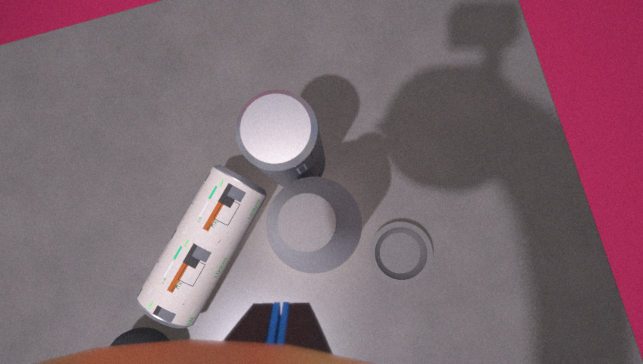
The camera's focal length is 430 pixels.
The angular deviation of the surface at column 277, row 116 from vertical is 90 deg.
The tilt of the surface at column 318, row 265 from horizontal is 64 deg.
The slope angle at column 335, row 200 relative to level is 63 deg.
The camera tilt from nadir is 7 deg.
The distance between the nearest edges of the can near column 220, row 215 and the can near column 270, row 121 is 11 mm.
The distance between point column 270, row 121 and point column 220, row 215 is 113 mm.
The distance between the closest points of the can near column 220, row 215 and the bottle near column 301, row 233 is 24 mm.
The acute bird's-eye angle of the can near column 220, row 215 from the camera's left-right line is 61 deg.
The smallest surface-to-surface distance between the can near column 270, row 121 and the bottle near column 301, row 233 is 7 mm.
